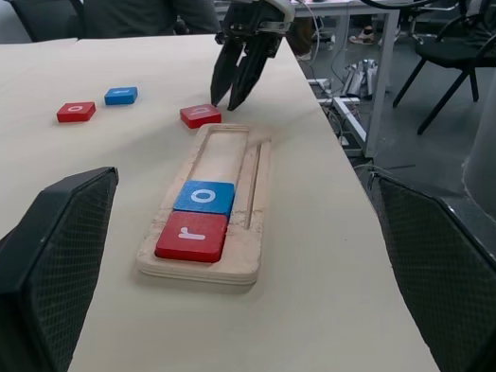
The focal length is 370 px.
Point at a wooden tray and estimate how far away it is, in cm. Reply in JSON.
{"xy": [232, 153], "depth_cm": 27.5}
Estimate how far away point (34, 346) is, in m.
0.060
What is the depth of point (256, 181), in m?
0.235
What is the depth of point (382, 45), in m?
1.327
